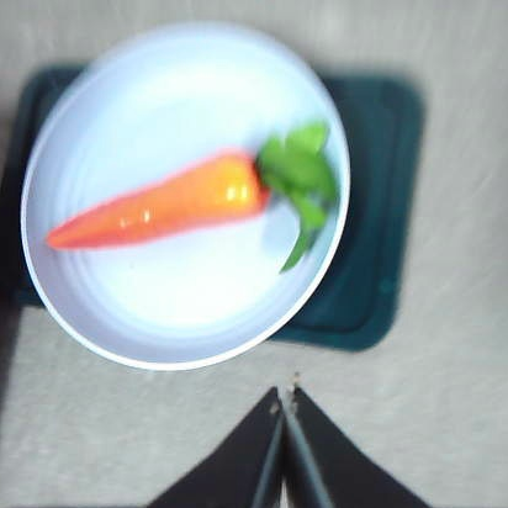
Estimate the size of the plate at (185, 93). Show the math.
Actual size ≈ 19.6 cm
Edge pixels: (185, 25), (185, 368)
Apparent size = 368 − 25 = 343 px
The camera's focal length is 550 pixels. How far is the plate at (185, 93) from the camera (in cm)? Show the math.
Distance = focal length × actual size ÷ apparent size = 550 × 19.6 ÷ 343 = 31.4 cm
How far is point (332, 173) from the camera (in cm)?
29.0
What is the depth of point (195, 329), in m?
0.322
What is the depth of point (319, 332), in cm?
31.2
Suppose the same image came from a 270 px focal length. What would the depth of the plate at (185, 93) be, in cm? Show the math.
Distance = focal length × actual size ÷ apparent size = 270 × 19.6 ÷ 343 = 15.4 cm
